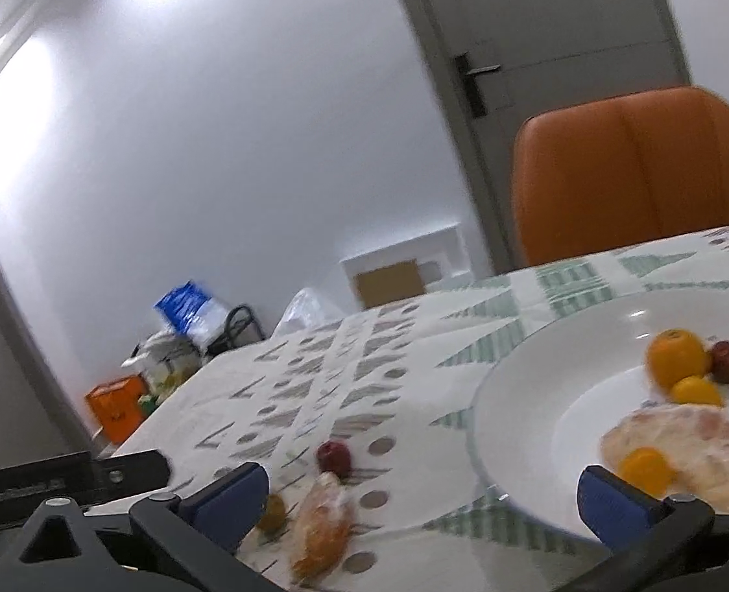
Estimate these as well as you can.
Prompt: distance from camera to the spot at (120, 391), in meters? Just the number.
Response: 2.29

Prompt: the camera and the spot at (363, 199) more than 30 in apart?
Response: yep

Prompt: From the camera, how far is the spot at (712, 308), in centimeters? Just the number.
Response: 25

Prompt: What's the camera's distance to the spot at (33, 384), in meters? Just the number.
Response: 2.34

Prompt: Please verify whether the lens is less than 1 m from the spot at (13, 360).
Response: nope

